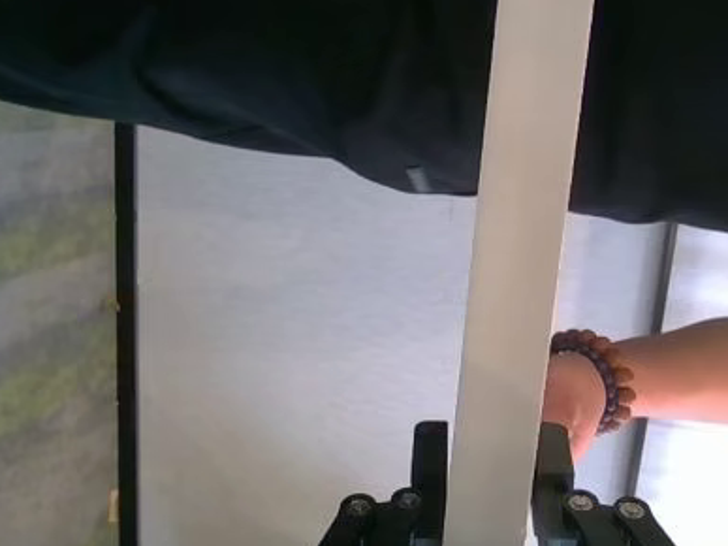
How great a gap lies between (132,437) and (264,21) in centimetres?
113.0

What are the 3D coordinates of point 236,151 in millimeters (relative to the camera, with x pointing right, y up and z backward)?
(-226, 217, -1346)

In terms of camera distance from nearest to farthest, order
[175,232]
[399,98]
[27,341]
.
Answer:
[399,98], [27,341], [175,232]

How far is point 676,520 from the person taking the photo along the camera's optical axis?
123.2 cm

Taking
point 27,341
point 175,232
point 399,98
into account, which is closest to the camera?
point 399,98

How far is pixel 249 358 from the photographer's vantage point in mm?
1433

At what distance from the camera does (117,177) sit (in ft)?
4.64

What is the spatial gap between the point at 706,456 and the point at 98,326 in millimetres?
1106

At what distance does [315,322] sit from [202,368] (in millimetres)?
258

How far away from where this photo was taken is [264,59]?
2.116 ft

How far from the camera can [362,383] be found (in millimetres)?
1373

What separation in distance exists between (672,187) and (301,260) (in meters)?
0.84

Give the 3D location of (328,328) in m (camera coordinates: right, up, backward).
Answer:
(-0.062, -0.100, -1.368)

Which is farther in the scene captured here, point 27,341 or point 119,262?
point 119,262

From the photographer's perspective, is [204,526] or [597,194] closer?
[597,194]

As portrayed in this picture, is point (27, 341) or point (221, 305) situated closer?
point (27, 341)

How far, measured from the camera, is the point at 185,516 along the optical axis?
1566 millimetres

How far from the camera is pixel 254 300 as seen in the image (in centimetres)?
140.1

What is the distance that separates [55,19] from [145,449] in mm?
1041

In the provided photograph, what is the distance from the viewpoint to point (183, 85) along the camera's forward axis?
693 mm

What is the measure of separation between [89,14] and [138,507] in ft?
3.84

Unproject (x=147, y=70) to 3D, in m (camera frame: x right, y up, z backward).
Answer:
(-0.198, 0.187, -0.698)

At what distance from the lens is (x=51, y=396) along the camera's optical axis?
1.34 metres
